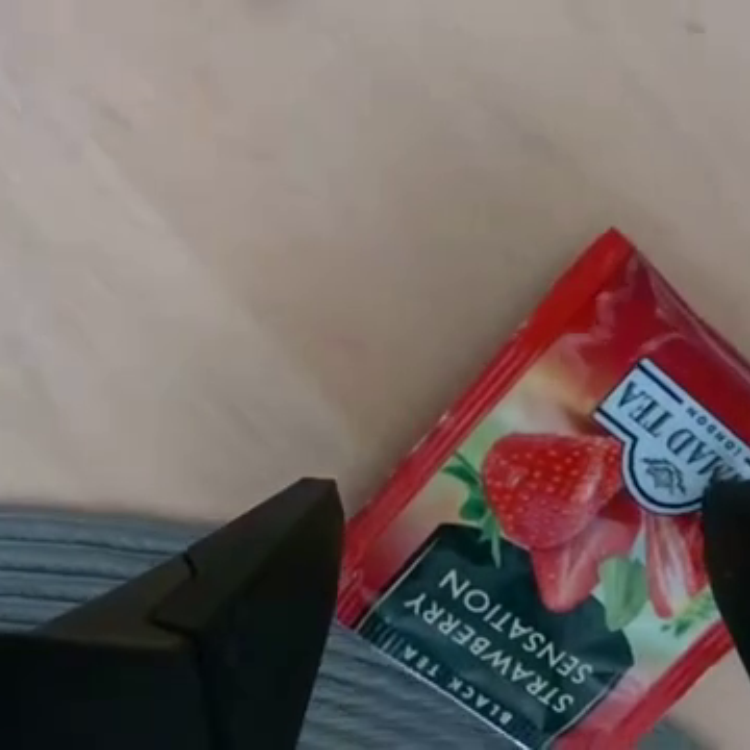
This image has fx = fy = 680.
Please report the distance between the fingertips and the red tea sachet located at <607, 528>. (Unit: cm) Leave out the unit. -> 1.6
